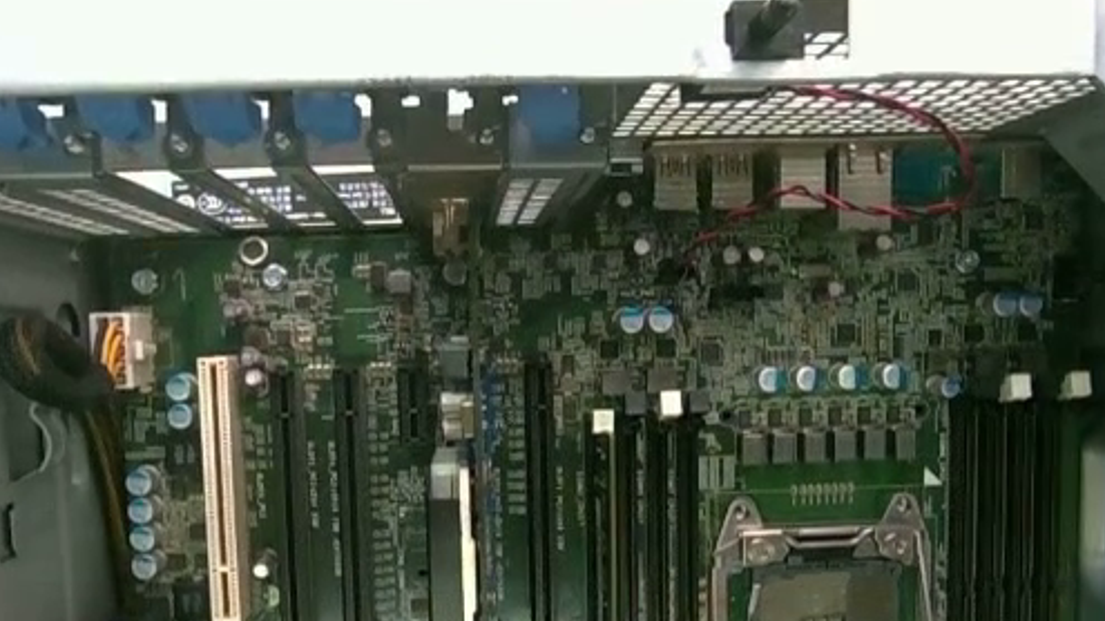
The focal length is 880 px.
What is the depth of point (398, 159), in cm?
17.7
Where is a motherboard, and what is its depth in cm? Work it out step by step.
Location: (637, 443)
Edge pixels: (130, 516), (959, 482)
Span in the image = sqrt((959 - 130)^2 + (516 - 482)^2) = 830 px
Actual span ≈ 27.6 cm
Depth = focal length * actual span / span in the image = 880 * 27.6 / 830 = 29.3 cm
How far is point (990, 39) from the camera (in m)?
0.138
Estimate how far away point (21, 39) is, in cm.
13.1
